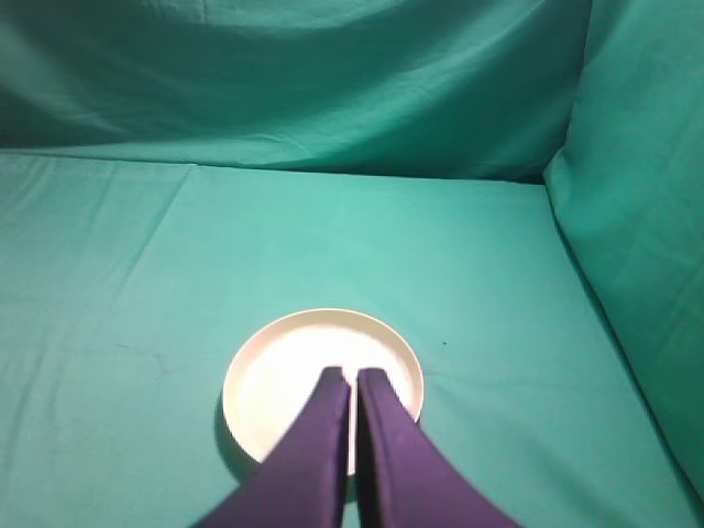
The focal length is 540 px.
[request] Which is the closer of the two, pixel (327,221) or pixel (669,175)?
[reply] pixel (669,175)
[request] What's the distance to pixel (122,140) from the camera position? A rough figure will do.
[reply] 82 cm
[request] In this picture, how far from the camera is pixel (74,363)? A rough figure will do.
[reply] 54 cm
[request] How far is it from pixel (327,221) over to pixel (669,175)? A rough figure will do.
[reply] 39 cm
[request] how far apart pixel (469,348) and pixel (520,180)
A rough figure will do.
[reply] 34 cm
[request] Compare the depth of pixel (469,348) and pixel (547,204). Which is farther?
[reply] pixel (547,204)
